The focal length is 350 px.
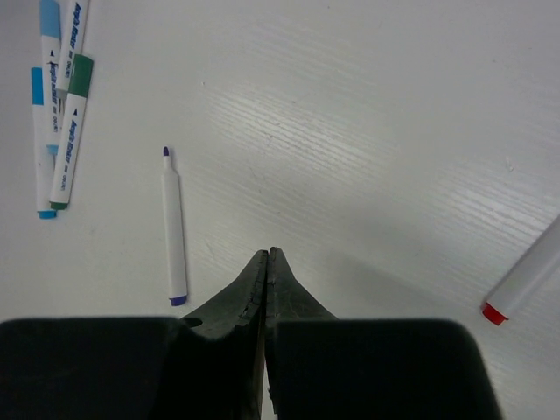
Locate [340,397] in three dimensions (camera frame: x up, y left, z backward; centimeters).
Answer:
(-1.6, -0.5, -3.0)

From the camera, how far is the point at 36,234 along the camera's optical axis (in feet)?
0.951

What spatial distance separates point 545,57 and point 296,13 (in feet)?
0.451

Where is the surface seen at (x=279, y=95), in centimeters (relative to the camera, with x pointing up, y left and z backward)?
(7.4, 0.1, -21.7)

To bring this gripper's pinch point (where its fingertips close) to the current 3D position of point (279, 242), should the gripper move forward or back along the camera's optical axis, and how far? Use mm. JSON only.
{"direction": "forward", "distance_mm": 71}

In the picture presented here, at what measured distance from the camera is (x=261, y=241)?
22.4 cm

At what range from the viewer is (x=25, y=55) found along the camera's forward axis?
11.26 inches

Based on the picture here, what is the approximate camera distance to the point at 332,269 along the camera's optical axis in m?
0.210

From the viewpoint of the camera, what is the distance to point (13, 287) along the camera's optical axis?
0.986 ft

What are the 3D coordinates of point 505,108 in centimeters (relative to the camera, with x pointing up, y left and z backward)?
(5.5, -11.7, -17.8)

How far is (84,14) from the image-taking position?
0.262 m

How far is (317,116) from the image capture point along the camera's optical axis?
0.689 ft

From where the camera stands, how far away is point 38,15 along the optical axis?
28.0cm

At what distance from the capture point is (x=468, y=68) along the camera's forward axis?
18.3cm

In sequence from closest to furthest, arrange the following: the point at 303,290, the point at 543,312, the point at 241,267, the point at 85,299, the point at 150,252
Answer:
the point at 303,290 → the point at 543,312 → the point at 241,267 → the point at 150,252 → the point at 85,299

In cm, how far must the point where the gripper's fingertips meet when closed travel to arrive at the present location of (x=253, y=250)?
7.9

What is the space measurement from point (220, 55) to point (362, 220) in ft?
0.471

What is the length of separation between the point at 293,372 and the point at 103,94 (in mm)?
288

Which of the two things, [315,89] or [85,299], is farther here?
[85,299]

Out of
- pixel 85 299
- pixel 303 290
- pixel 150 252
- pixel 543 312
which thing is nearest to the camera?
pixel 303 290

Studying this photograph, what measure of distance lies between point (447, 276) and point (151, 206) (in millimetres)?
200

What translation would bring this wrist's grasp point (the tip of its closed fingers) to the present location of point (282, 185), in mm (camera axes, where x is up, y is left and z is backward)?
(36, -6, -70)

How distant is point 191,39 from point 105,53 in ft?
0.248

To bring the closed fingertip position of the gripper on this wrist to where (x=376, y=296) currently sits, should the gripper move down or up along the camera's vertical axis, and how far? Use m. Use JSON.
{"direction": "down", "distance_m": 0.030}

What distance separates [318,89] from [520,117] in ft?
0.359

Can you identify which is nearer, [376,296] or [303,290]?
[303,290]

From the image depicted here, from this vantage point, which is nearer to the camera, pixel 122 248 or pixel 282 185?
pixel 282 185
